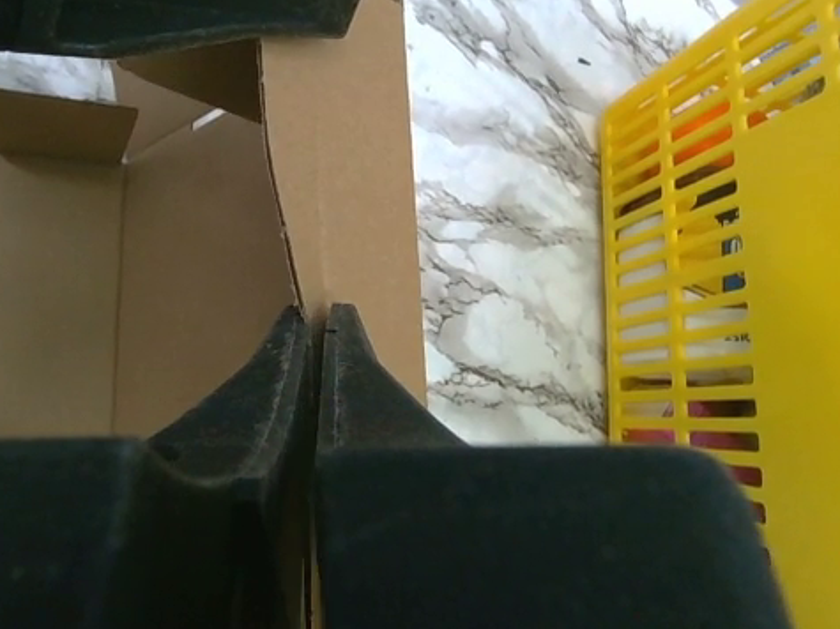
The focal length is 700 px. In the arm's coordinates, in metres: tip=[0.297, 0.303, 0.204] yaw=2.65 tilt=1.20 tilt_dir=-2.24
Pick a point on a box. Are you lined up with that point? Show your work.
Box: at (69, 280)
Spot straight below the gripper: (171, 383)
Error right in the image ≈ -0.048 m
Error up in the image ≈ 0.045 m
Image right, in the arm's axes = (cos(yaw), sin(yaw)) = (cos(2.65), sin(2.65)) = (-0.882, 0.472)
Image up, in the arm's axes = (-sin(yaw), cos(yaw)) = (-0.472, -0.882)
Move = error right × image right + error up × image up = -0.048 × (-0.882, 0.472) + 0.045 × (-0.472, -0.882) = (0.021, -0.062) m
Target = tip + move = (0.297, 0.303) + (0.021, -0.062) = (0.318, 0.241) m
Length of the move = √(0.021² + (-0.062)²) = 0.065 m
Lined up (within 0.02 m)? 0.065 ≥ 0.02, so no
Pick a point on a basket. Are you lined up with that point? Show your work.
Basket: at (757, 156)
Spot straight below the gripper: (171, 383)
Error right in the image ≈ 0.251 m
Error up in the image ≈ 0.101 m
Image right, in the arm's axes = (cos(yaw), sin(yaw)) = (cos(2.65), sin(2.65)) = (-0.882, 0.472)
Image up, in the arm's axes = (-sin(yaw), cos(yaw)) = (-0.472, -0.882)
Move = error right × image right + error up × image up = 0.251 × (-0.882, 0.472) + 0.101 × (-0.472, -0.882) = (-0.269, 0.029) m
Target = tip + move = (0.297, 0.303) + (-0.269, 0.029) = (0.028, 0.332) m
Length of the move = √((-0.269)² + 0.029²) = 0.271 m
Lined up (within 0.02 m)? 0.271 ≥ 0.02, so no
